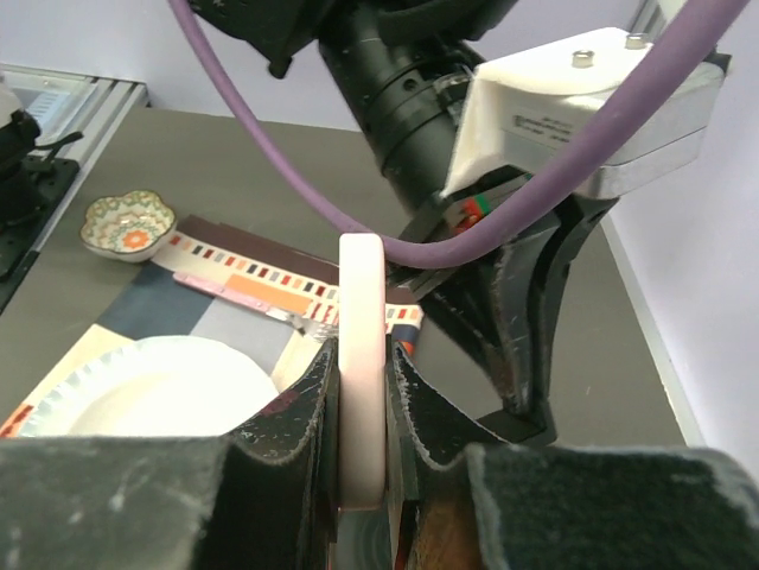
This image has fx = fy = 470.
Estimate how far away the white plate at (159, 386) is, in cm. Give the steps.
True size ≈ 17.9 cm
Edges: (57, 386), (274, 386)
Size in the image = 274 - 57 = 217 px
Distance = focal length × true size / size in the image = 470 × 17.9 / 217 = 38.8 cm
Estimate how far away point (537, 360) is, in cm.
22.2
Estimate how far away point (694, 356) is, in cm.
51.8
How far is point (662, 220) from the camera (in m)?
0.594
